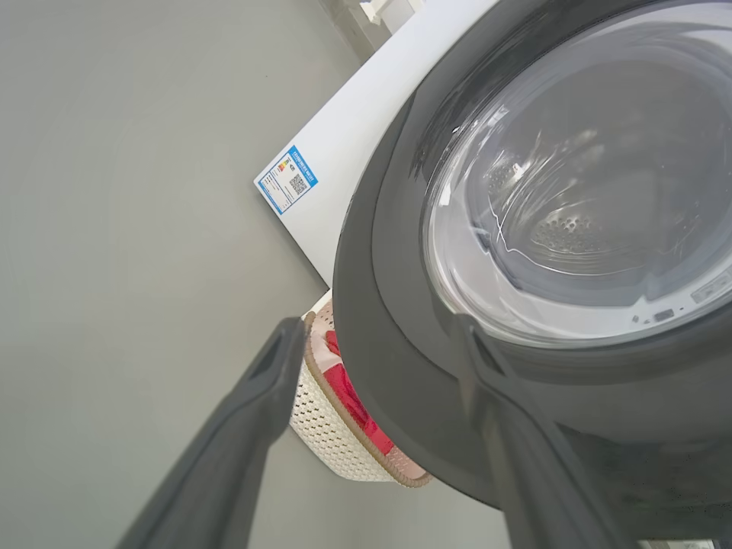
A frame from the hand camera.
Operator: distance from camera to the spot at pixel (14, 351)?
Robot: The camera is 39 cm from the spot at pixel (14, 351).
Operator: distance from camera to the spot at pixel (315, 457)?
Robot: The camera is 55 cm from the spot at pixel (315, 457).
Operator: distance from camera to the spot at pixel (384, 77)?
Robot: The camera is 49 cm from the spot at pixel (384, 77).
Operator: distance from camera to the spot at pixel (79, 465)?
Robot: The camera is 38 cm from the spot at pixel (79, 465).
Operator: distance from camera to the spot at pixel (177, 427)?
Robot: The camera is 46 cm from the spot at pixel (177, 427).
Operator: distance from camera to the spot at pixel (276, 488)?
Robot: The camera is 50 cm from the spot at pixel (276, 488).
